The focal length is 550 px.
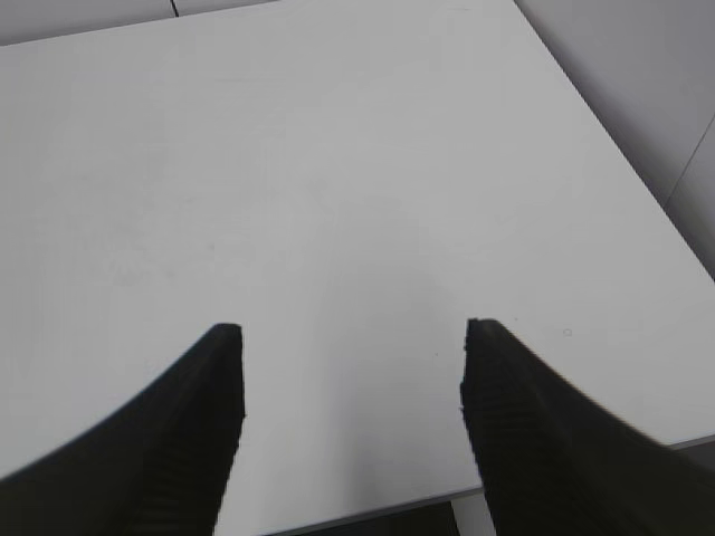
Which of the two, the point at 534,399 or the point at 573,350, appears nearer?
the point at 534,399

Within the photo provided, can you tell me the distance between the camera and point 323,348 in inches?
15.14

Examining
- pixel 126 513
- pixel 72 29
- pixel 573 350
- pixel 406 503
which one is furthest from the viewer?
pixel 72 29

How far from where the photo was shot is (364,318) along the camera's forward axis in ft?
1.303

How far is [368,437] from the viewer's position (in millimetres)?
347

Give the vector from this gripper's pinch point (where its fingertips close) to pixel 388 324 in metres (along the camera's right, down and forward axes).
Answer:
(0.021, 0.030, 0.272)

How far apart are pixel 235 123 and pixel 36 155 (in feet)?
0.619

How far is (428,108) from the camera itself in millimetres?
531

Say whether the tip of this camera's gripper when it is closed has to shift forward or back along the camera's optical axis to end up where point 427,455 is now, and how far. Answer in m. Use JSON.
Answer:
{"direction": "forward", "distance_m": 0.217}

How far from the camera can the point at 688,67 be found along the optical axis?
42.3 cm

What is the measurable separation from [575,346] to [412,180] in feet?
0.625

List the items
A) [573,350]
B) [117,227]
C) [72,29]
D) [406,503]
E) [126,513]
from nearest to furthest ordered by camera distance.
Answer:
1. [126,513]
2. [406,503]
3. [573,350]
4. [117,227]
5. [72,29]

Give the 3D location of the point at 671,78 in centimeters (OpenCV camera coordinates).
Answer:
(24.9, -13.5, 44.2)

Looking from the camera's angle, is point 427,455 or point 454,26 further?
point 454,26

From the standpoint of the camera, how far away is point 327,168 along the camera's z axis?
1.616 feet

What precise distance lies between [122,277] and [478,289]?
0.276 m

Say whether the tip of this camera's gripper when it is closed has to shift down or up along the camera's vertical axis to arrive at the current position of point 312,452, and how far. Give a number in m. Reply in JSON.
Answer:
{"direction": "down", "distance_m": 0.103}

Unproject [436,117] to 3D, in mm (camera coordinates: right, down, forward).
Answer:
(72, -123, 522)

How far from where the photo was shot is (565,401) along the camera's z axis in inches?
3.36

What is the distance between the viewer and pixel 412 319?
1.293ft

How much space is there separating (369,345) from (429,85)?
0.960 ft

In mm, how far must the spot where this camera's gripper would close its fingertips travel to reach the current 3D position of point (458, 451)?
247

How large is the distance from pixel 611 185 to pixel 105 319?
414 mm

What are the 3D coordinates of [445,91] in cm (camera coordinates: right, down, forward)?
(8.4, -15.5, 54.5)

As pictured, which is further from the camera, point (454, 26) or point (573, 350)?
point (454, 26)

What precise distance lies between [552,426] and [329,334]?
1.046 ft

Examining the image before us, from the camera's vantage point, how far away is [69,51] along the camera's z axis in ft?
2.058
